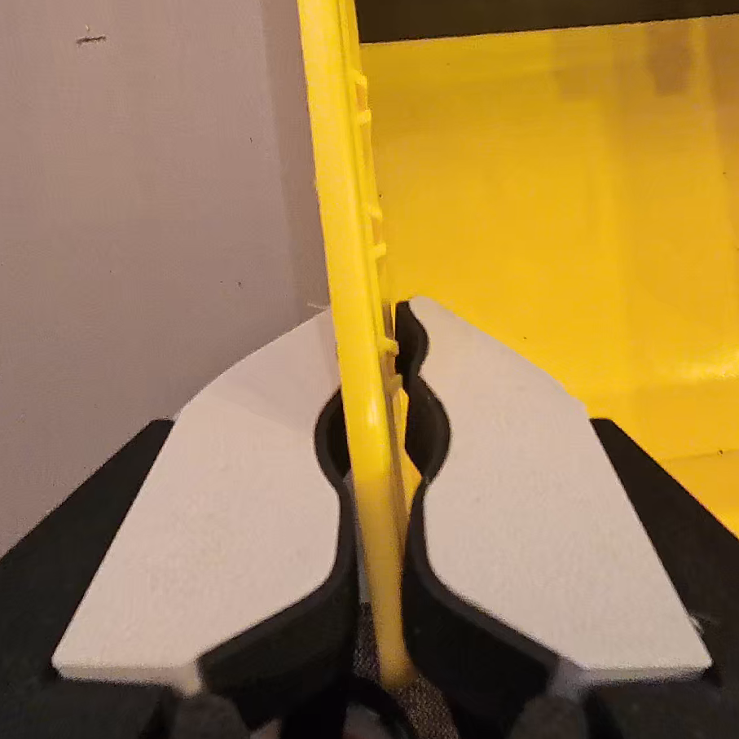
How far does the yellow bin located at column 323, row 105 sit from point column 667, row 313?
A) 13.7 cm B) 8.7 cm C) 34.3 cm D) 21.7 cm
A)
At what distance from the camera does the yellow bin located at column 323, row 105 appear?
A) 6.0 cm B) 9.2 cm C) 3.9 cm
B)
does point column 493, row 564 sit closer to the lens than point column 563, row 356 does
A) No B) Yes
B)
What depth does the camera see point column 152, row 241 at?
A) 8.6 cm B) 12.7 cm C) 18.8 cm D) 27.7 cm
C)
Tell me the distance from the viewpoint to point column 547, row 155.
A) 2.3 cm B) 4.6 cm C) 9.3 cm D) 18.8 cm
D)
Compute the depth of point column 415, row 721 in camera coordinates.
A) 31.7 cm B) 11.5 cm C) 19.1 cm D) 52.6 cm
C)
